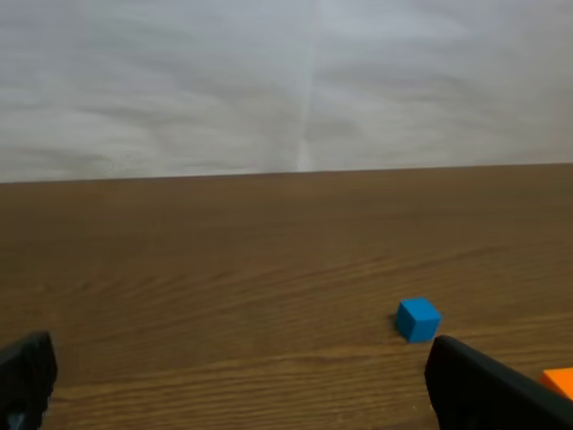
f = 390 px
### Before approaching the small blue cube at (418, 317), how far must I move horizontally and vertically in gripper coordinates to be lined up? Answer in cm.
The gripper should go 14.7 cm to the right and 15.6 cm down.

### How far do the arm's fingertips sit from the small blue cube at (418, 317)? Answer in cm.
Looks like 29.4 cm.

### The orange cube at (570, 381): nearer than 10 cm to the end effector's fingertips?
no

